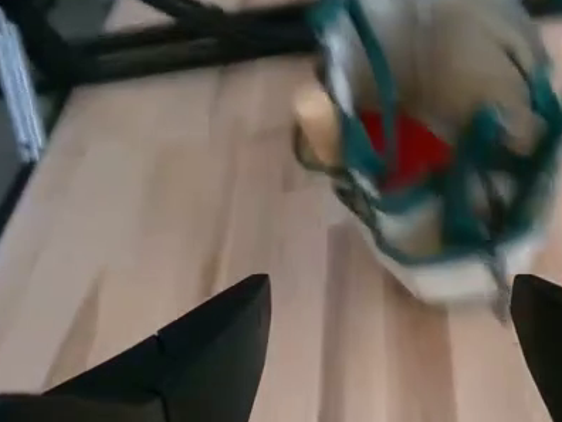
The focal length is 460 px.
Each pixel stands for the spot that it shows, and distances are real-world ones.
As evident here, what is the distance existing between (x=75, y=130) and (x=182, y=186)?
176 mm

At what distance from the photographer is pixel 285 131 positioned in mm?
444

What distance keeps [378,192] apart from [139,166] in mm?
325

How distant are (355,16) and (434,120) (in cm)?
11.4

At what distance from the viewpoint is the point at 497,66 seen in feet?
0.889

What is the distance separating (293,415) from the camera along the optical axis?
298mm

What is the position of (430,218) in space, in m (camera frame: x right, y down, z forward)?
(0.070, 0.003, 0.207)

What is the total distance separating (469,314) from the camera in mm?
294

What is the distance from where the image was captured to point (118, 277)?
408 millimetres

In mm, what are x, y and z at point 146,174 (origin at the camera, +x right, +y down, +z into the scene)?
(-126, -36, 469)

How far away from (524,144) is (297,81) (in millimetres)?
312

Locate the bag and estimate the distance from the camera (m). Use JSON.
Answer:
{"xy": [447, 114], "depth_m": 0.340}

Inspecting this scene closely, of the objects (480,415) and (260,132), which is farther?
(260,132)

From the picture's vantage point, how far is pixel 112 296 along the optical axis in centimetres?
39.9

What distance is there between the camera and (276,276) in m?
0.360

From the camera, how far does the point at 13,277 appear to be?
0.445m

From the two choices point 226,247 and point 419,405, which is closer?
point 419,405

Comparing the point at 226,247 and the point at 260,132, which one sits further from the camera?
the point at 260,132
